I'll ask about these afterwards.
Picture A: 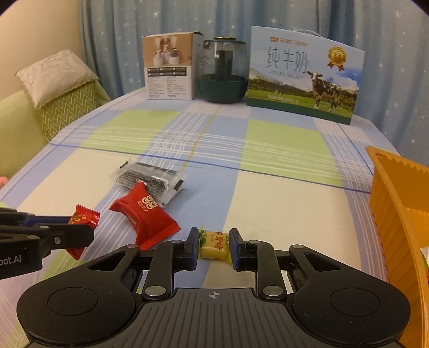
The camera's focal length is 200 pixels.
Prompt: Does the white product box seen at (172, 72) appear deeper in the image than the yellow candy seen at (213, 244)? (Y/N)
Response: Y

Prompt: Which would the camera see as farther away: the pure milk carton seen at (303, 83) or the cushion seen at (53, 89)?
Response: cushion

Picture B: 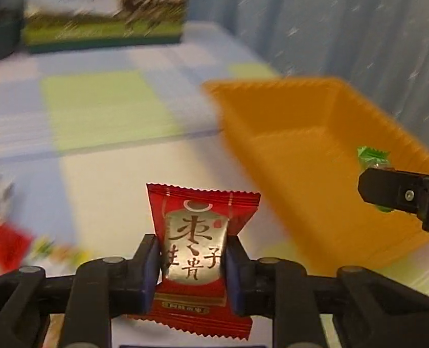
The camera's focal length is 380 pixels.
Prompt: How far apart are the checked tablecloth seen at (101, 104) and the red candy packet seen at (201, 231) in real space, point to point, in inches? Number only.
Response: 14.1

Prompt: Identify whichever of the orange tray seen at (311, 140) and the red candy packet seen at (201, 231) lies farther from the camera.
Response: orange tray

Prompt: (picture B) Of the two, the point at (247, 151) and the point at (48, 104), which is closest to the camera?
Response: point at (247, 151)

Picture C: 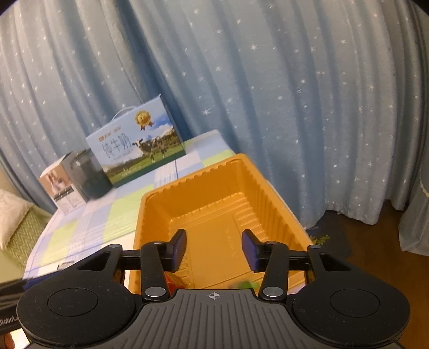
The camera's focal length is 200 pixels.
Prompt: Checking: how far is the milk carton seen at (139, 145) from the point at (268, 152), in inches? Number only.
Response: 20.7

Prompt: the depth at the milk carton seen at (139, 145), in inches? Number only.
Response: 22.9

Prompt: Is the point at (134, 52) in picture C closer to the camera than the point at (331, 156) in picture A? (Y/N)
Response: N

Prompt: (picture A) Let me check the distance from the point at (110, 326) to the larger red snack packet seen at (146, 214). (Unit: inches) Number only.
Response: 5.4

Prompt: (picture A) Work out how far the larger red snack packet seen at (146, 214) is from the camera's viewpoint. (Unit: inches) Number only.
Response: 6.7

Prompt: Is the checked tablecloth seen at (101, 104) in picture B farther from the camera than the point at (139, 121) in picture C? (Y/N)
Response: N

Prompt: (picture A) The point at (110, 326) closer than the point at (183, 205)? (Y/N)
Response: Y

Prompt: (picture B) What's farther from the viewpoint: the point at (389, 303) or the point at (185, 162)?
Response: point at (185, 162)

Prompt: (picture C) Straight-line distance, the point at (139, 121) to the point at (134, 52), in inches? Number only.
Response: 12.6

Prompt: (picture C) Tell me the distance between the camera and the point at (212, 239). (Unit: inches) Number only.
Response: 12.6

